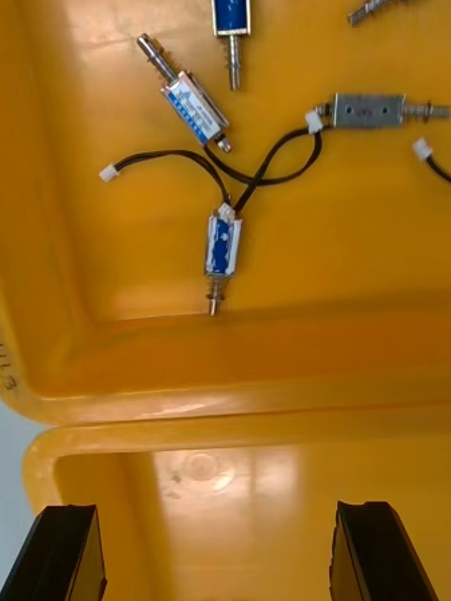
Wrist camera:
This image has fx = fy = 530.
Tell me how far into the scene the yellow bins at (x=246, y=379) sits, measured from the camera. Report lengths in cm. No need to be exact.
22 centimetres.
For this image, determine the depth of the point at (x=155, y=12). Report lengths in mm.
It's 223 millimetres away.
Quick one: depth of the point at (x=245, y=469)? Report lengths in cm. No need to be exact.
Its depth is about 31 centimetres.
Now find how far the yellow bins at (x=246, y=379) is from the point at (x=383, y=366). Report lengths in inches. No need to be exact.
~2 inches
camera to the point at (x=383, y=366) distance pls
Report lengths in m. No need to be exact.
About 0.21 metres from the camera.
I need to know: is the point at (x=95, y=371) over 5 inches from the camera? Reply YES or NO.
YES
